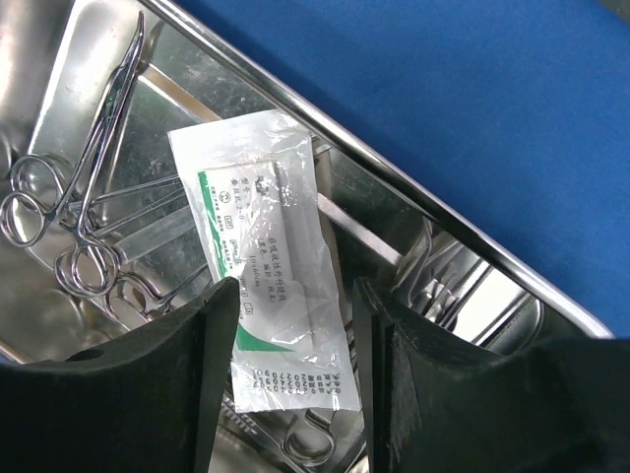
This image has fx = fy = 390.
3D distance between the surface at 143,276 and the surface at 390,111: 133 mm
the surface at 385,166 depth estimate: 100 mm
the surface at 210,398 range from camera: 104 mm
